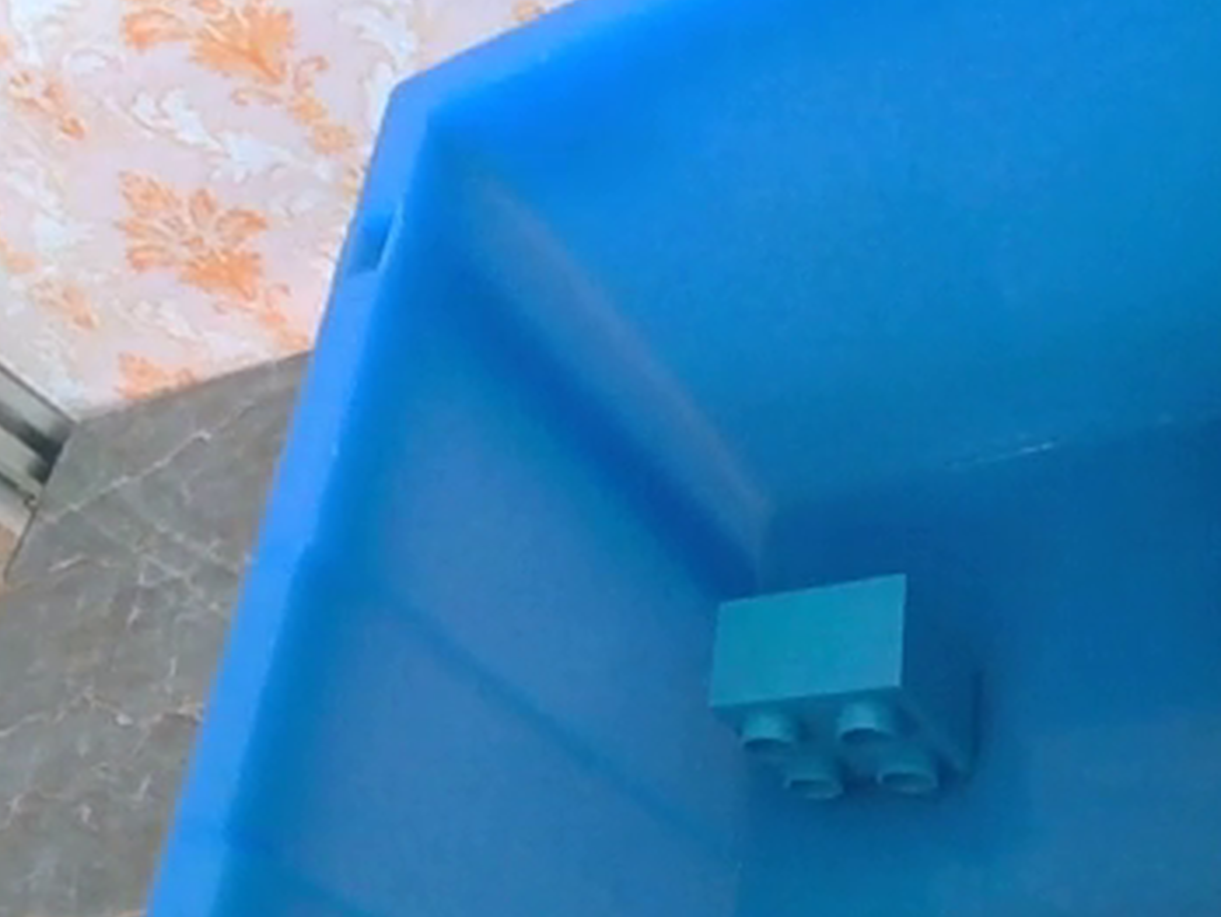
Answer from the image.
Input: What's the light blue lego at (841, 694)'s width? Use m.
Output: Just about 0.043 metres.
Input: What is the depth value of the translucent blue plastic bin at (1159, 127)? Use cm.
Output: 17.7 centimetres, roughly.
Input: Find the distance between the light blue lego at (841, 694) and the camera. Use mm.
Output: The camera is 202 millimetres from the light blue lego at (841, 694).
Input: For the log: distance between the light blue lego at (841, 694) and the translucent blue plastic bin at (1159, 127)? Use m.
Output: Looks like 0.088 metres.
